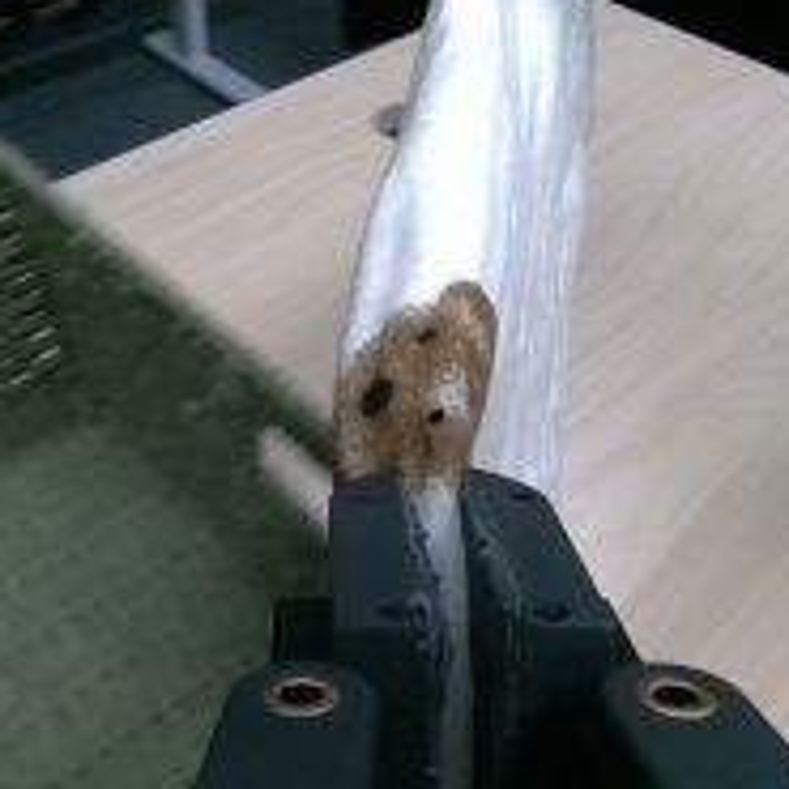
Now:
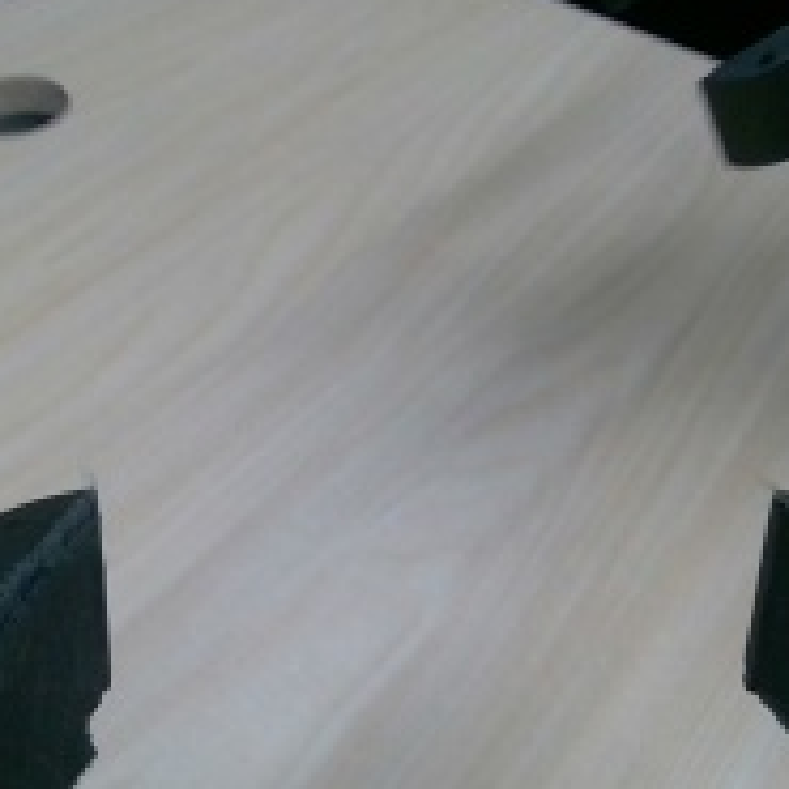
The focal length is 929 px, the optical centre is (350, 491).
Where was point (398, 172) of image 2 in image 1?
[691, 189]
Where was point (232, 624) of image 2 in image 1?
[627, 439]
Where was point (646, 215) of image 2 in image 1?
out of view
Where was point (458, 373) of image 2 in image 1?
[749, 316]
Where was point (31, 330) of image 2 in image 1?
hidden
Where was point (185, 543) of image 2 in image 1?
[590, 394]
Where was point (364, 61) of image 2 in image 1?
[656, 112]
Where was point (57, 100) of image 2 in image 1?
hidden
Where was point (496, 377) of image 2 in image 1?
[775, 321]
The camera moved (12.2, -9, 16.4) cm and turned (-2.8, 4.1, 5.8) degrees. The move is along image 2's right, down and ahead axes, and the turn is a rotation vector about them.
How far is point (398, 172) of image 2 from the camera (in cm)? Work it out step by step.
Same point in image 1: (691, 189)
Lens distortion: small
Without the rotation = (691, 189) rotated by (2.8, -4.1, -5.8) degrees = (589, 116)
Parallax in x = 589 - 398 = 191 px
Pixels from centre = 589 - 350 = 239 px
Depth = (focal length * move right - pixels from centre * move ahead) / parallax = (929 * 12.2 - 239 * 16.4) / 191 = (11333.8 - 3919.6) / 191 = 7414.2 / 191 = 38.8 cm
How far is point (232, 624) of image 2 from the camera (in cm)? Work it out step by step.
Same point in image 1: (627, 439)
Lens distortion: small
Without the rotation = (627, 439) rotated by (2.8, -4.1, -5.8) degrees = (548, 371)
Parallax in x = 548 - 232 = 316 px
Pixels from centre = 548 - 350 = 198 px
Depth = (focal length * move right - pixels from centre * move ahead) / parallax = (929 * 12.2 - 198 * 16.4) / 316 = (11333.8 - 3247.2) / 316 = 8086.6 / 316 = 25.6 cm
